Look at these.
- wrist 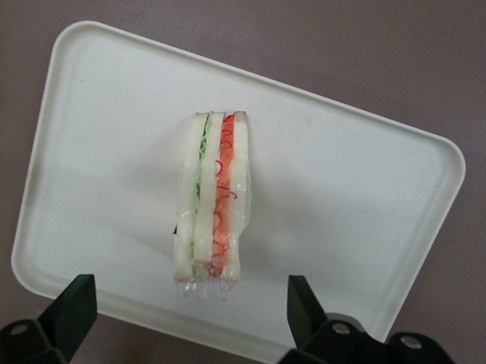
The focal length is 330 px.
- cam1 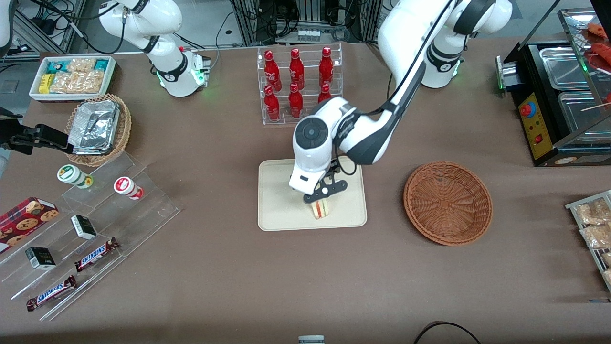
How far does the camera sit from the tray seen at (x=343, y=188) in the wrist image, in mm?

302mm

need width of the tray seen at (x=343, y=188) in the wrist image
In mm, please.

270mm

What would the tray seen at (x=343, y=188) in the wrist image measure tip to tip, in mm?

383mm

